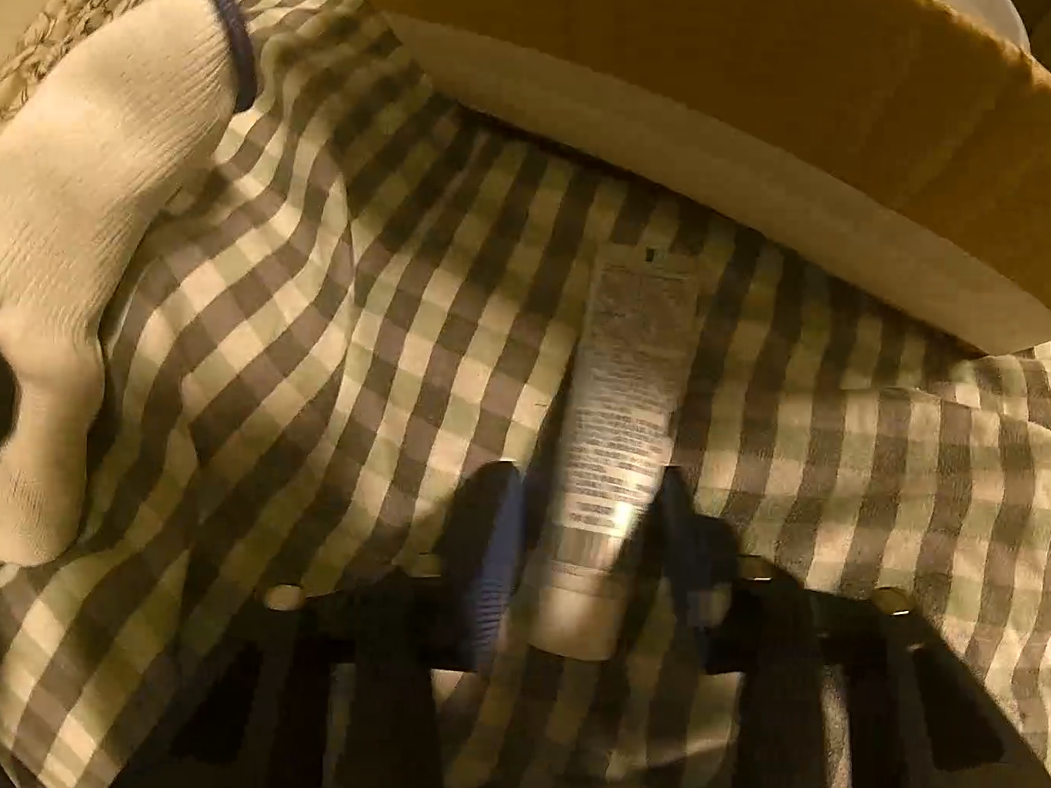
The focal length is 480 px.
the white tube real width - 2.6cm
the cardboard box vs the white tube farther - the white tube
